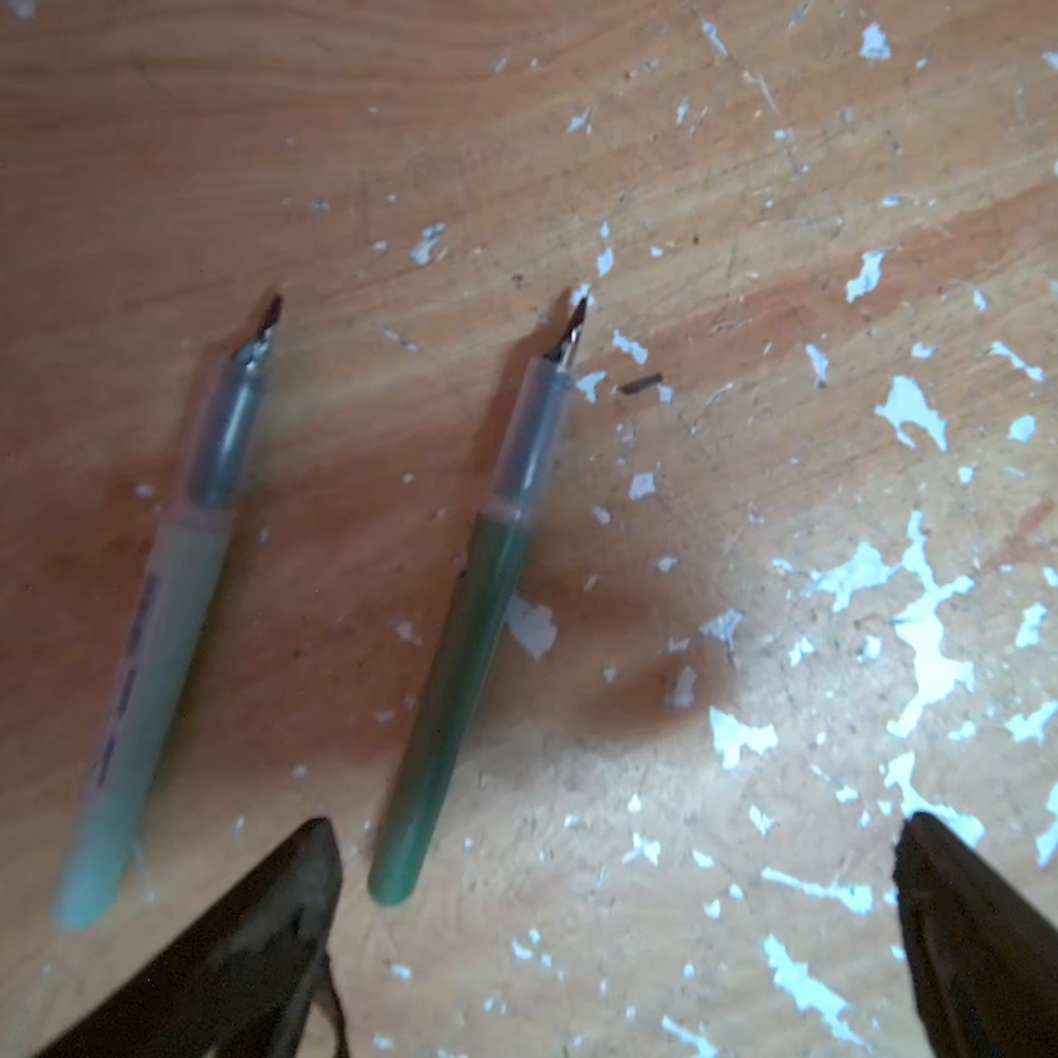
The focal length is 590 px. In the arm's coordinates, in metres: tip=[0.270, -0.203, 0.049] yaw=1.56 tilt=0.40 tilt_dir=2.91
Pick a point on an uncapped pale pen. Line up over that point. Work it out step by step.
Uncapped pale pen: pixel (154, 631)
Where the gripper would land: (588, 737)
Offset right in the picture ~ -0.083 m
Offset up in the picture ~ 0.027 m
Picture right, in the arm's axes = (cos(yaw), sin(yaw)) = (cos(1.56), sin(1.56)) = (0.011, 1.000)
Picture up, in the arm's axes = (-sin(yaw), cos(yaw)) = (-1.000, 0.011)
Move = offset right * picture right + offset up * picture up = -0.083 * (0.011, 1.000) + 0.027 * (-1.000, 0.011) = (-0.028, -0.083) m
Target = tip + move = (0.270, -0.203) + (-0.028, -0.083) = (0.242, -0.286) m
Length of the move = sqrt((-0.028)**2 + (-0.083)**2) = 0.088 m
Lined up before moving (within 0.02 m)? 0.088 >= 0.02, so no
